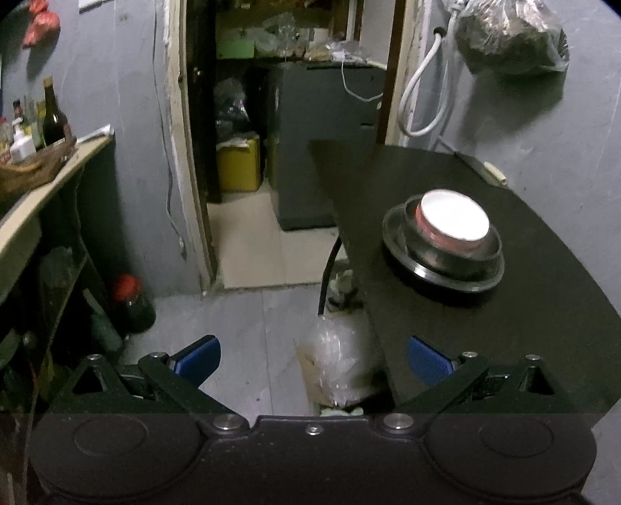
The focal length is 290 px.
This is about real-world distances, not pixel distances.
Point (526,124) is how far from point (378,345)?
Answer: Close to 65.1 cm.
Tell which is farther away: point (526,124) or point (378,345).
Answer: Point (526,124) is deeper.
Could you check which is nearer to the camera, point (269,213) or point (250,329)?
Answer: point (250,329)
point (130,263) or point (127,117) nearer to camera
Answer: The nearer one is point (127,117).
Is point (210,140) more than 300 cm from where the picture was taken? (yes/no)
Answer: No
What is the direct line distance between point (269,213) and point (127,117)?
Answer: My estimate is 112.3 cm.
